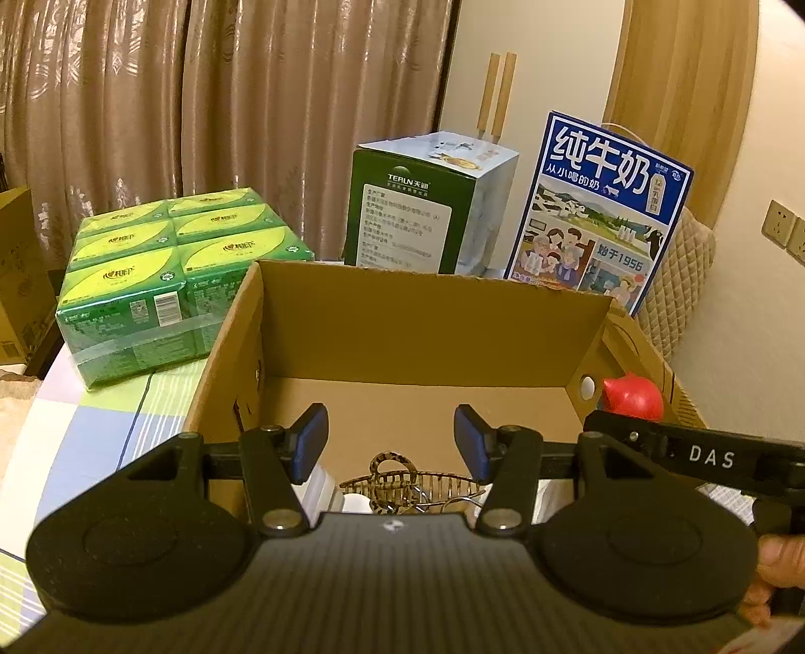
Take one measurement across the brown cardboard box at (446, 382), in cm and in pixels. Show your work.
Physical span ≈ 16.3 cm
Edge pixels: (439, 470), (456, 276)
Apparent span = √((456 − 439)² + (470 − 276)²) = 195 px
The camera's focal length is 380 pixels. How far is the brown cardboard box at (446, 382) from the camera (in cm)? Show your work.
Depth = focal length × physical span ÷ apparent span = 380 × 16.3 ÷ 195 = 31.8 cm
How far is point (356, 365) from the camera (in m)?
0.348
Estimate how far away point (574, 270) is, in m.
0.523
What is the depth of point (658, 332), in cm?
71.4
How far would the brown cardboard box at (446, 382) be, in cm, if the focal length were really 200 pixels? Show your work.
Depth = focal length × physical span ÷ apparent span = 200 × 16.3 ÷ 195 = 16.7 cm
